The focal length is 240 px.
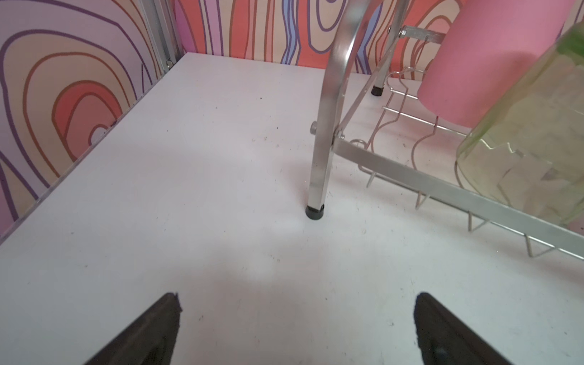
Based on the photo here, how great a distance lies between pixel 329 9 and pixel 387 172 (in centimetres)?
33.6

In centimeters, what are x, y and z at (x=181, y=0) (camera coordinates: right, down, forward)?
(-18.0, -27.9, 38.6)

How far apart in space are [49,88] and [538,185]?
440mm

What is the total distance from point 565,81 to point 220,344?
0.781 ft

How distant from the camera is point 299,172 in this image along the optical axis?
9.72 inches

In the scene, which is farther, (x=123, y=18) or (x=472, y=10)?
(x=123, y=18)

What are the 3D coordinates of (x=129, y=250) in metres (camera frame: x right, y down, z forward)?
(-0.124, 0.048, 0.189)

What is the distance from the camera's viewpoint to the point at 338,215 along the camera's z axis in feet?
0.712

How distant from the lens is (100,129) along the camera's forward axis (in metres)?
0.331

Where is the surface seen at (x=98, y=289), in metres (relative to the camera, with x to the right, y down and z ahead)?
(-0.133, 0.069, 0.171)

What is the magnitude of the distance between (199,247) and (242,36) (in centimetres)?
36.0

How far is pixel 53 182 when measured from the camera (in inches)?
11.05

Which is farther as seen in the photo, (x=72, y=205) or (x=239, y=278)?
(x=72, y=205)

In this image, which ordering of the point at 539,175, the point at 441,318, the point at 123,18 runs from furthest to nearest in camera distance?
the point at 123,18 > the point at 539,175 > the point at 441,318

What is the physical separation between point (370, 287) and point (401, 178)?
0.275 feet

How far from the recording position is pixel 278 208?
0.716 ft

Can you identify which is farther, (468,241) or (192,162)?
(192,162)

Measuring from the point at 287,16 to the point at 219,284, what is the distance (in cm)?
38.4

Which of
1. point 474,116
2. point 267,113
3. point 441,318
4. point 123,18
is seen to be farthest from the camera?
point 123,18

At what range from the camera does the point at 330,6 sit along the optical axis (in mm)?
365

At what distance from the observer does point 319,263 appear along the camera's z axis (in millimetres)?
189

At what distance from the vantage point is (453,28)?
0.198 metres

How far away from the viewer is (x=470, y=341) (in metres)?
0.069
